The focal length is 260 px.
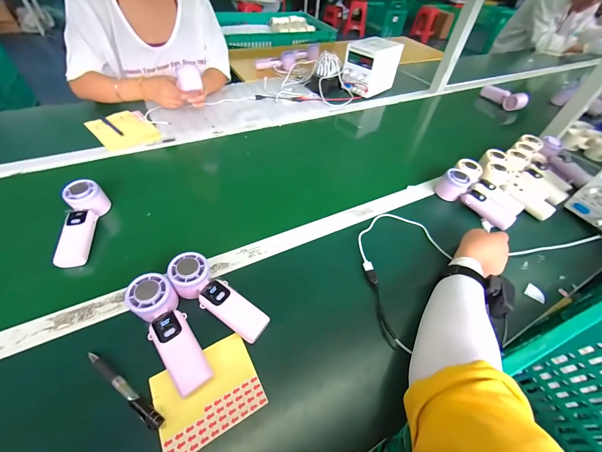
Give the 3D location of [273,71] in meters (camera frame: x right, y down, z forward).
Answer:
(-0.113, -0.645, 1.064)

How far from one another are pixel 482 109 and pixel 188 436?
1.388 meters

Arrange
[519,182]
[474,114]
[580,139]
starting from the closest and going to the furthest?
1. [519,182]
2. [580,139]
3. [474,114]

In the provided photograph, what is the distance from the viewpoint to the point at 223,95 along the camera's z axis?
0.876 metres

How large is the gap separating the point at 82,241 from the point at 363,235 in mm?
498

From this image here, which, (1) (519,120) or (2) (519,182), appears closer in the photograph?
(2) (519,182)

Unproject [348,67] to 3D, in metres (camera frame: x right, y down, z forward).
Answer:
(0.173, -0.571, 0.923)

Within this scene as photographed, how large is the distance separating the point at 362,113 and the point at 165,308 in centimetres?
92.9

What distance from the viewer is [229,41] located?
1257 mm

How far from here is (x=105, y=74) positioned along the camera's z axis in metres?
0.764

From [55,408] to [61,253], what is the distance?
229mm

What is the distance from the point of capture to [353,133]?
1.072m

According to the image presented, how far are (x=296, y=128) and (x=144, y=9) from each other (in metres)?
0.544

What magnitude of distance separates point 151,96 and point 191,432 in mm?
827

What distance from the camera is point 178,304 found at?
0.394 metres

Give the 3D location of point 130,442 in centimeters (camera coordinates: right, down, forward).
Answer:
(-26.7, 33.9, 40.1)

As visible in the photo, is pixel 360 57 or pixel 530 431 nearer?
pixel 530 431

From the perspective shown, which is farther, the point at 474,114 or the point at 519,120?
the point at 519,120

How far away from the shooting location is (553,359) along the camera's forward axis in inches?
21.00

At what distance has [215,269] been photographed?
439 millimetres

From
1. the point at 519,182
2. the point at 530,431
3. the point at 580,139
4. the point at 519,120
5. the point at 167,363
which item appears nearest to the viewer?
the point at 530,431

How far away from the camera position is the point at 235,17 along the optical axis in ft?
4.927

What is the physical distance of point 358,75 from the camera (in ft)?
3.009
